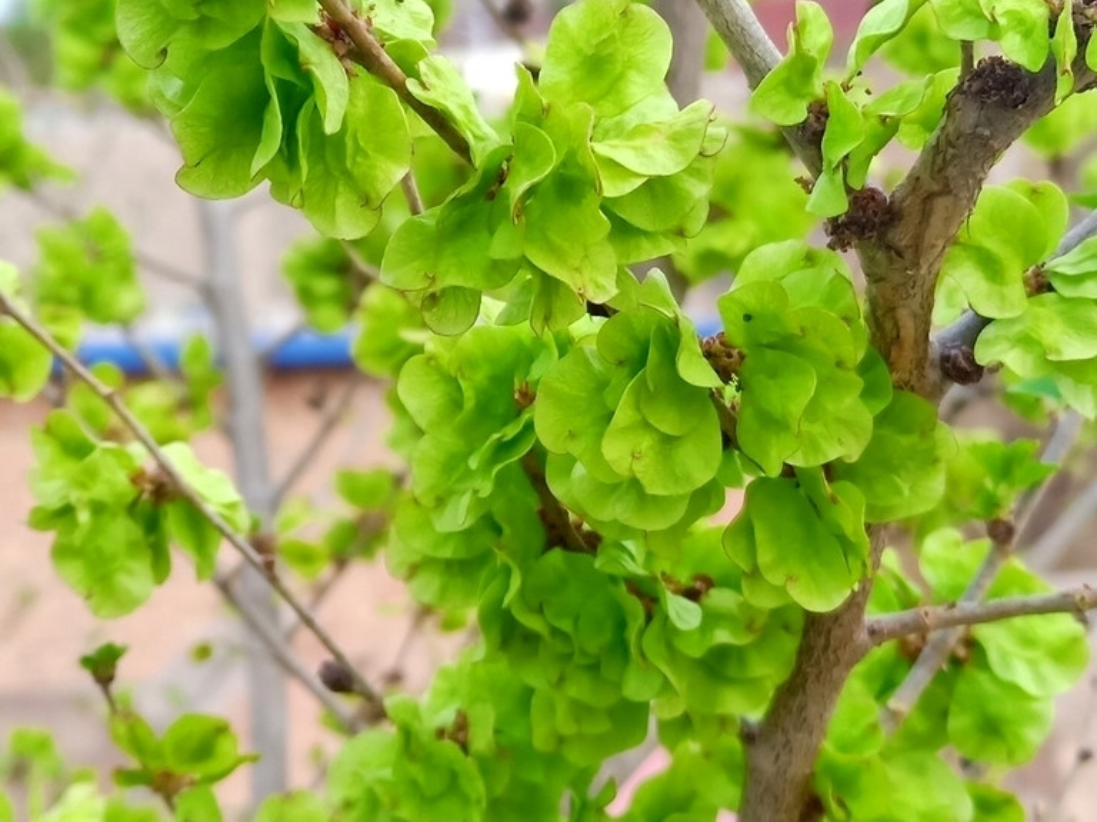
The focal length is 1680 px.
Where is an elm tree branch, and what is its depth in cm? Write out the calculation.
Position in the image: (946, 206)
Edges: (880, 352), (1012, 63)
Size in the image = sqrt((1012 - 880)^2 + (352 - 63)^2) = 318 px
True size: about 4.0 cm
Depth = focal length * true size / size in the image = 1680 * 4.0 / 318 = 21.1 cm
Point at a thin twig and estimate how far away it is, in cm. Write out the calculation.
Position in the image: (979, 581)
Edges: (890, 729), (1079, 418)
Size in the image = sqrt((1079 - 890)^2 + (729 - 418)^2) = 364 px
True size: about 5.7 cm
Depth = focal length * true size / size in the image = 1680 * 5.7 / 364 = 26.3 cm
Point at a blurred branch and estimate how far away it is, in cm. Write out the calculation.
Position in the image: (249, 488)
Edges: (223, 205), (274, 792)
Size in the image = sqrt((274 - 223)^2 + (792 - 205)^2) = 589 px
True size: about 16.4 cm
Depth = focal length * true size / size in the image = 1680 * 16.4 / 589 = 46.8 cm
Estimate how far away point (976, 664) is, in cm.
25.7
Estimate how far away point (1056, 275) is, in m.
0.22
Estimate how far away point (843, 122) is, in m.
0.20
